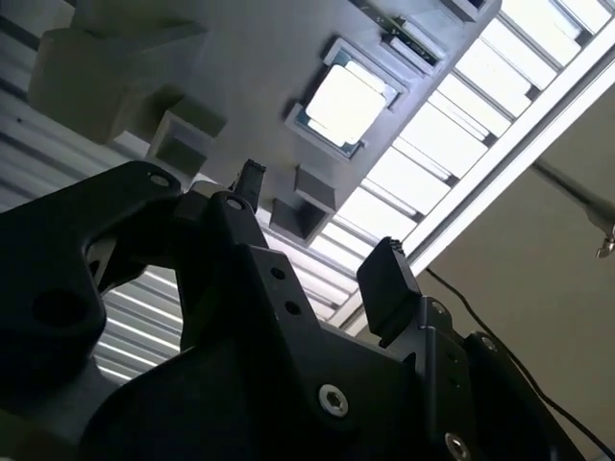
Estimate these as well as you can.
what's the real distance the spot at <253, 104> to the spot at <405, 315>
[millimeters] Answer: roughly 193 millimetres
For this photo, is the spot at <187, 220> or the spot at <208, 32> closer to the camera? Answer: the spot at <187, 220>
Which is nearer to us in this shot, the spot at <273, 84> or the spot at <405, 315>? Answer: the spot at <405, 315>
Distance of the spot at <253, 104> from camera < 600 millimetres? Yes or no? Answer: yes
